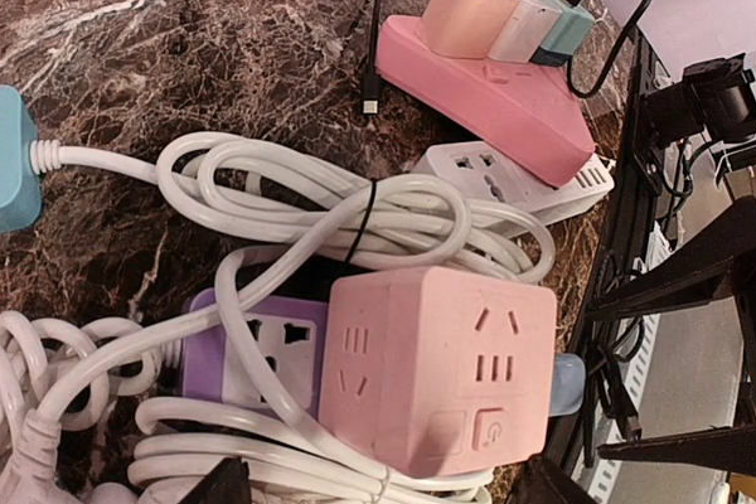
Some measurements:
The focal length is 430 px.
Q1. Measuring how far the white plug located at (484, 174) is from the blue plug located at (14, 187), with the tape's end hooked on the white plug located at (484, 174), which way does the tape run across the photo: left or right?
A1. left

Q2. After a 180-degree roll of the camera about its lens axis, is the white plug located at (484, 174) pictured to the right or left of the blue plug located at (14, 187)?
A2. left

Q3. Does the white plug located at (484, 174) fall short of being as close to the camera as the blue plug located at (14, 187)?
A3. yes

